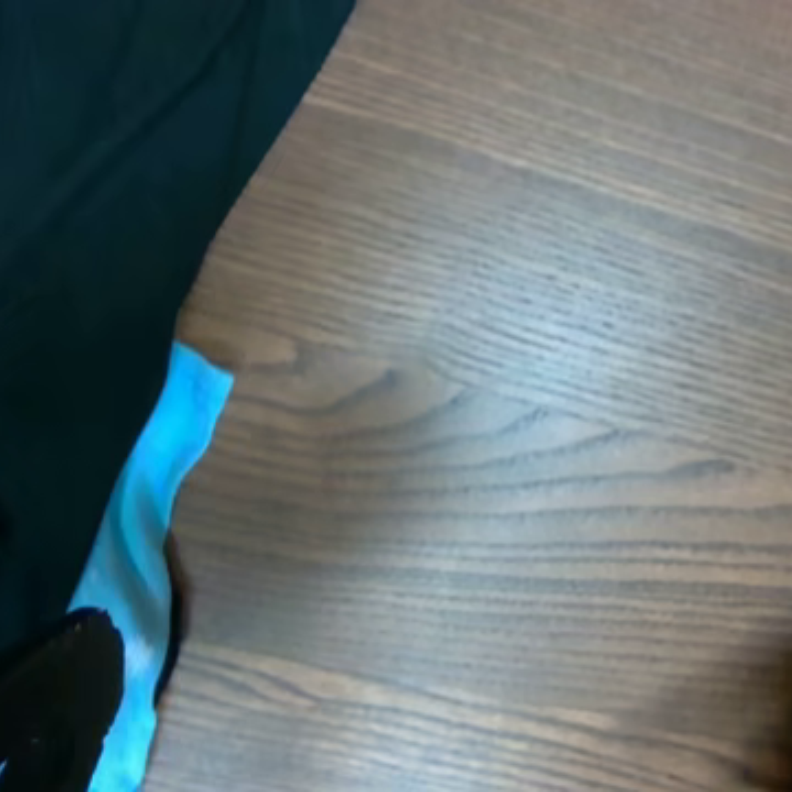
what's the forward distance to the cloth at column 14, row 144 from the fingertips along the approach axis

0.178 m

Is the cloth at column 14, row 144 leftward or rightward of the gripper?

Left

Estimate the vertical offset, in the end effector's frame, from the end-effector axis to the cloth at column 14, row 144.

0.044 m up

